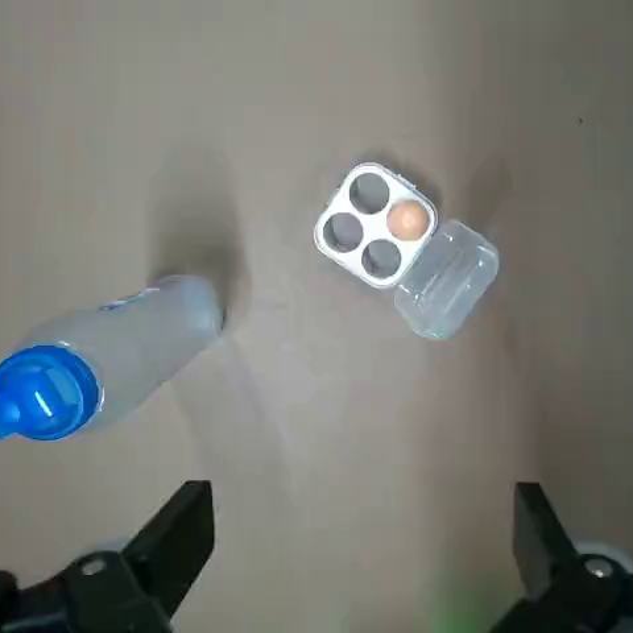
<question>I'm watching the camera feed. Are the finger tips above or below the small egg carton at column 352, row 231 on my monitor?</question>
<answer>Below</answer>
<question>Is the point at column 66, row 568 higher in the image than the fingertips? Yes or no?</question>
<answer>No</answer>
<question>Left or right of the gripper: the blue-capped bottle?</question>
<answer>Left</answer>
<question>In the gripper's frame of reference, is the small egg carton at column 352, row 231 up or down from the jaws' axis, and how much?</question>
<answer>Up: 0.098 m</answer>
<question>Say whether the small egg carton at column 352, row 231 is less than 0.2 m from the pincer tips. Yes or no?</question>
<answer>No</answer>
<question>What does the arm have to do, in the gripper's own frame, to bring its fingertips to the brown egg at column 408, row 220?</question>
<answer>Right: 0.016 m, then up: 0.106 m, then forward: 0.351 m</answer>
